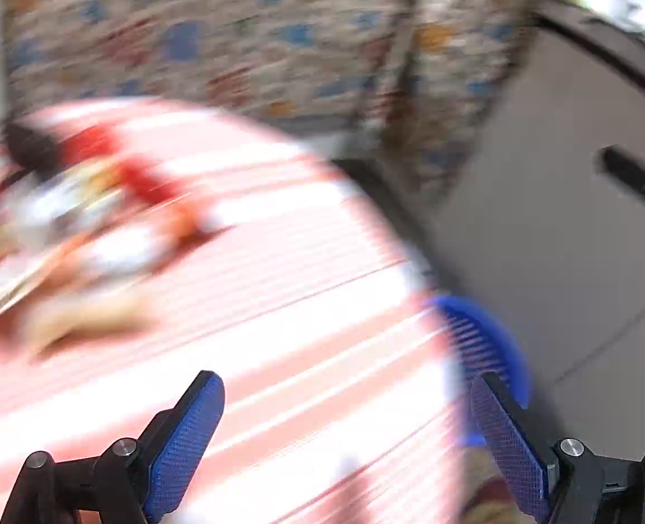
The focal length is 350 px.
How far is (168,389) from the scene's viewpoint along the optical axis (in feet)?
0.549

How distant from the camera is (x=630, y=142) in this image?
1.353ft

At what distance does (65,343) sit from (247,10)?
0.721m

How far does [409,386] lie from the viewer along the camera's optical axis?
204mm

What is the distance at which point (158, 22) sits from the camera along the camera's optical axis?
1.737 ft

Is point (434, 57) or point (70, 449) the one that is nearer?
point (70, 449)

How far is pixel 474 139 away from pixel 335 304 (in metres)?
0.694

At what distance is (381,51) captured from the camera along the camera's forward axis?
2.637ft

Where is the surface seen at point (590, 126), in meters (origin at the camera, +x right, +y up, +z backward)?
(0.494, 0.268, -0.479)

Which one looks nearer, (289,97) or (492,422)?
(492,422)

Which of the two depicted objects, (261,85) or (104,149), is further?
(261,85)

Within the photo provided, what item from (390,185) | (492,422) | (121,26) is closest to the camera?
(492,422)

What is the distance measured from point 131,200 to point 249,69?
635 millimetres

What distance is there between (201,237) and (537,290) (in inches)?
26.84

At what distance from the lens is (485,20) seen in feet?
1.898

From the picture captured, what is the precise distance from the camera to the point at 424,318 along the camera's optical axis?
24.5 cm

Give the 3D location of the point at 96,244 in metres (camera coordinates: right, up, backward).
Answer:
(-0.129, 0.012, -0.170)

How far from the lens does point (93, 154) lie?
24.3 centimetres

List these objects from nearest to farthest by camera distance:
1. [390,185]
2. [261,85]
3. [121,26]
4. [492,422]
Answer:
[492,422]
[121,26]
[261,85]
[390,185]

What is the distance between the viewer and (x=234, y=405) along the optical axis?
0.564 ft

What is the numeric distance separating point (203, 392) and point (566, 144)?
2.390 ft

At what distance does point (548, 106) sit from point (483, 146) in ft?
0.648

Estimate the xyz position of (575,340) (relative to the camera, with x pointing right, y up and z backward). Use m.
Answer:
(0.513, -0.153, -0.566)
